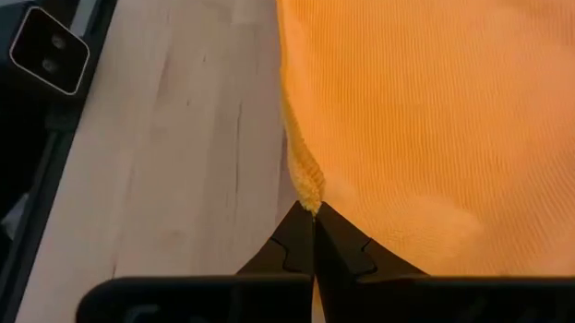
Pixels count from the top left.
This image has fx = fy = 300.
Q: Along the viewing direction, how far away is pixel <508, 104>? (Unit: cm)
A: It's roughly 15.7 cm from the lens.
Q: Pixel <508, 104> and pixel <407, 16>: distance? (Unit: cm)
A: That's roughly 7.7 cm.
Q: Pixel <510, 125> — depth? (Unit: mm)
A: Pixel <510, 125> sits about 153 mm away.
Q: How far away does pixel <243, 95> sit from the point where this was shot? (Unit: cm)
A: Estimated at 19.3 cm.
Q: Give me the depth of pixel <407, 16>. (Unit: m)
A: 0.182 m from the camera.
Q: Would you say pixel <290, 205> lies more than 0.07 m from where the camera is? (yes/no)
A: Yes
